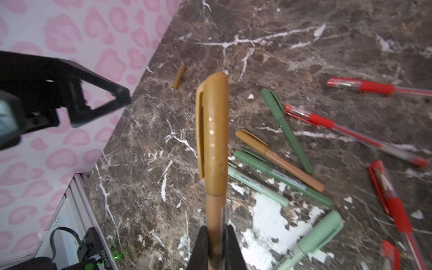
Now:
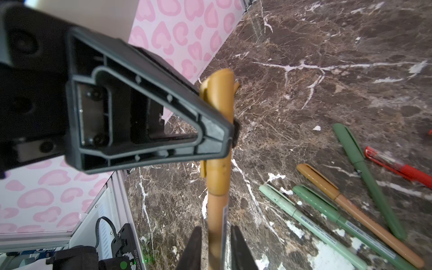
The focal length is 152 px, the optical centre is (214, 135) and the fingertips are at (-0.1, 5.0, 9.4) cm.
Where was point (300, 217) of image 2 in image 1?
[240, 177]
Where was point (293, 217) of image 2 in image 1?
[236, 179]
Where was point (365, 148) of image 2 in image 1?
[285, 106]
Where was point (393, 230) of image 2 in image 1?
[305, 167]
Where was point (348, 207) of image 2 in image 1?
[274, 158]
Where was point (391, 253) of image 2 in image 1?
[303, 186]
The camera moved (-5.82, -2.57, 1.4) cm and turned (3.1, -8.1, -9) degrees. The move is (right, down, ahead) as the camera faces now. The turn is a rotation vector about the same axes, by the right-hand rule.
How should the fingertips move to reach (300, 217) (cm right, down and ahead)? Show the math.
In image 1: (240, 177)
Lens distortion: small
Corrected for the turn = (240, 177) rotated by (-3.1, 8.1, 9) degrees = (255, 193)
Disparity in x = 255 − 300 = -45 px
Pixels from centre = 255 − 214 = 41 px
Depth = (focal length × move right − pixels from centre × move ahead) ÷ disparity = (152 × (-5.82) − 41 × 1.4) ÷ (-45) = (-884.64 − 57.4) ÷ (-45) = -942.04 ÷ (-45) = 20.9 cm
Right of the camera ≈ 11.8 cm
Down from the camera ≈ 10.7 cm
Offset = (right, down, depth) − fingertips = (11.8, 10.7, 20.9) − (-0.1, 5.0, 9.4) = (11.9, 5.7, 11.5) cm
Would closing now pinch that exact spot? no
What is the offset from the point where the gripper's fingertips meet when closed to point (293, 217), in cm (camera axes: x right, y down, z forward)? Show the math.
In image 1: (236, 179)
Lens distortion: small
Corrected for the turn = (236, 179) rotated by (-3.1, 8.1, 9) degrees = (251, 194)
Disparity in x = 251 − 293 = -42 px
Pixels from centre = 251 − 214 = 37 px
Depth = (focal length × move right − pixels from centre × move ahead) ÷ disparity = (152 × (-5.82) − 37 × 1.4) ÷ (-42) = (-884.64 − 51.8) ÷ (-42) = -936.44 ÷ (-42) = 22.3 cm
Right of the camera ≈ 11.6 cm
Down from the camera ≈ 11.4 cm
Offset = (right, down, depth) − fingertips = (11.6, 11.4, 22.3) − (-0.1, 5.0, 9.4) = (11.7, 6.4, 12.9) cm
Would closing now pinch that exact spot? no
